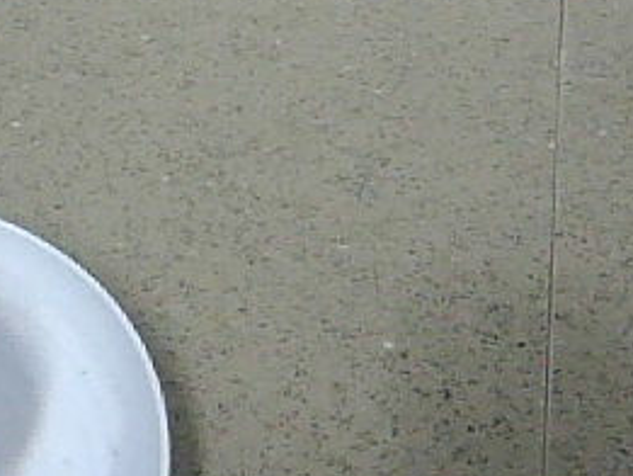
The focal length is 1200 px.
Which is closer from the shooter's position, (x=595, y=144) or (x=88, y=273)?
(x=88, y=273)

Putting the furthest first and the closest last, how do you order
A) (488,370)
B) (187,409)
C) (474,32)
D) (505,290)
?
(474,32) → (505,290) → (488,370) → (187,409)

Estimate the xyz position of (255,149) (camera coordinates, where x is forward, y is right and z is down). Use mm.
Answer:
(500, -25, -37)

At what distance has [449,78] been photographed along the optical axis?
0.55 m

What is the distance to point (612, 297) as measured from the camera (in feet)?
1.52

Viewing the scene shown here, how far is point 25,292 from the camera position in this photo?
403 mm

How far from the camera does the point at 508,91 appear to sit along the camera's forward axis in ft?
1.79

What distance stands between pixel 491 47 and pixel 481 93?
0.04 meters

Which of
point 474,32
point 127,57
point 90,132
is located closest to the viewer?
point 90,132

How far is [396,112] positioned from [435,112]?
0.02 meters

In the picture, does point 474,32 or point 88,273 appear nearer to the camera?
point 88,273

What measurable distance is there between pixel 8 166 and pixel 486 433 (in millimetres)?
214

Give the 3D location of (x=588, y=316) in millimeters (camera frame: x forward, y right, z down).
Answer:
(453, 97, 29)

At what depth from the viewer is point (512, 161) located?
51.1 cm

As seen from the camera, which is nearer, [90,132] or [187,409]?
[187,409]

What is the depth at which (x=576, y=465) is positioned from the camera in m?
0.40

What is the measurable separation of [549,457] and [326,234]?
0.394 ft

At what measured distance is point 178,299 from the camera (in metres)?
0.43

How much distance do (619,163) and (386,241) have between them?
111 mm

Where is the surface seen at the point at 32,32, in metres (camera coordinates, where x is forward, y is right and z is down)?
(0.542, -0.129, -0.094)

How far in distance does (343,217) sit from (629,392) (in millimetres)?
122

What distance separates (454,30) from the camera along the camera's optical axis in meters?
0.57

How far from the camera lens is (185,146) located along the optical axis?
49.6cm
